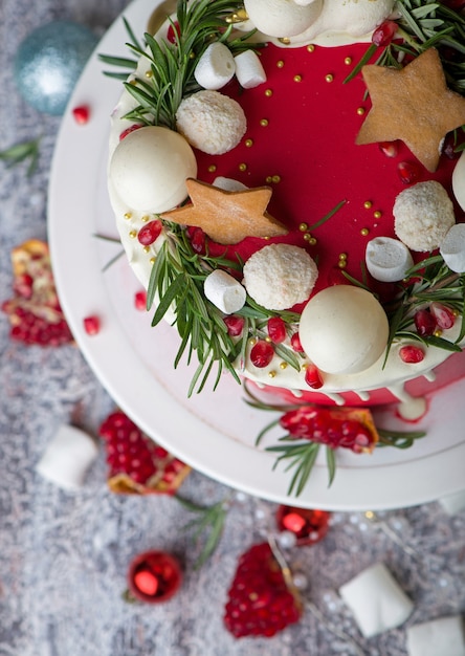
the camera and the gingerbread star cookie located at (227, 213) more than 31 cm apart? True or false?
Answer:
true
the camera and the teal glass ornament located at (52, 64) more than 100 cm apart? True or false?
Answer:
false
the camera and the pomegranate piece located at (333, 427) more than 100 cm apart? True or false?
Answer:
false
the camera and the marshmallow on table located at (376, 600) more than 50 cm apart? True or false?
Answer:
true
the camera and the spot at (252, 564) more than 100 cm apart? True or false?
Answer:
false
